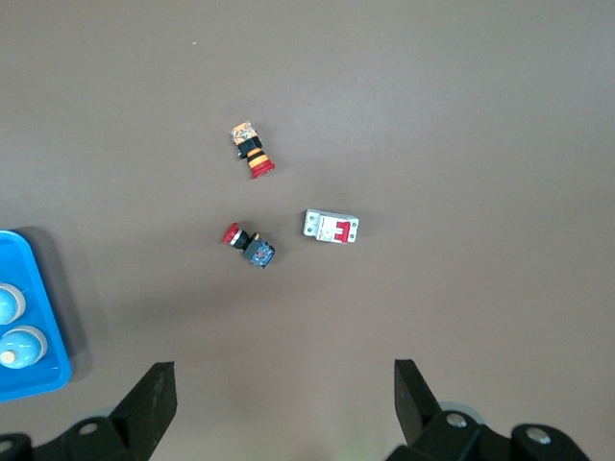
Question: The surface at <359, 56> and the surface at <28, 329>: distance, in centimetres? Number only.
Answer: 66.5

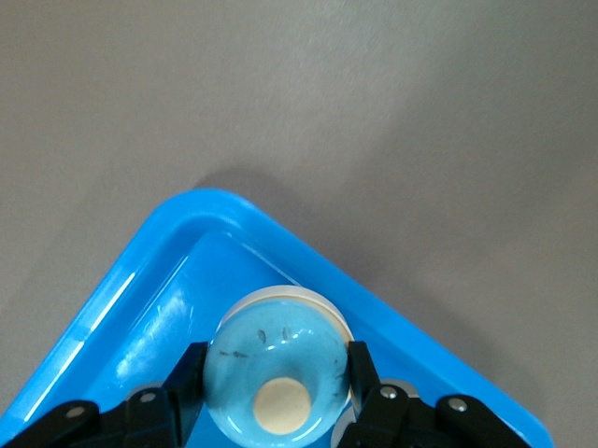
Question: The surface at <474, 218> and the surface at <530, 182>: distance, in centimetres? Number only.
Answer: 4.0

